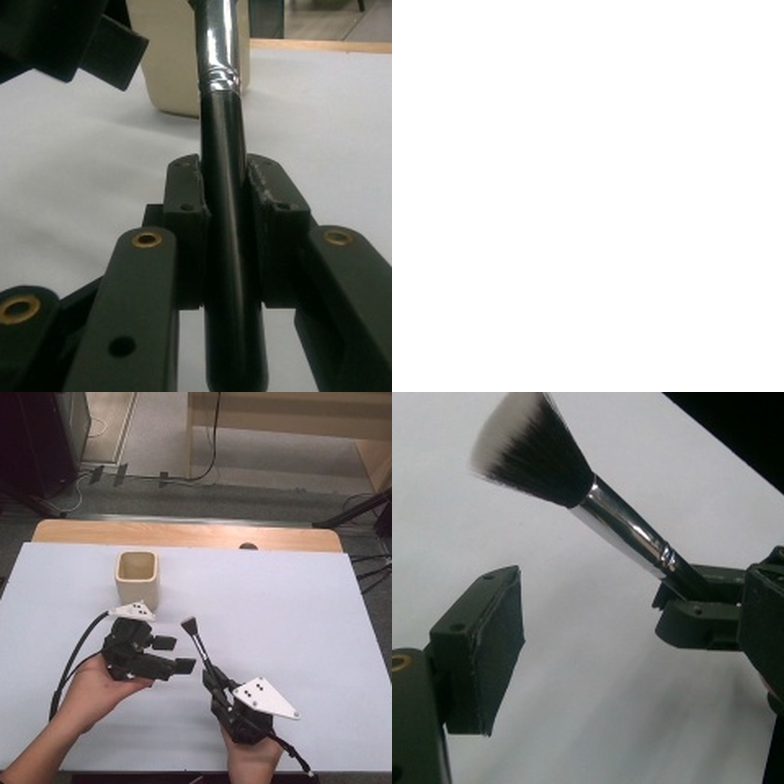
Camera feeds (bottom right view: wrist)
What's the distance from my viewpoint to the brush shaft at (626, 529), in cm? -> 11.6 cm.
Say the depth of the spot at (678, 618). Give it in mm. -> I'd say 139 mm.
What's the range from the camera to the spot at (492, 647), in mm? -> 83 mm, roughly.
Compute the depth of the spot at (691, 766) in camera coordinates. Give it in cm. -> Depth: 21.7 cm.
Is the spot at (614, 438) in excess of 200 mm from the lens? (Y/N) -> Y
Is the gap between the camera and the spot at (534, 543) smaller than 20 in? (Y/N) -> Y
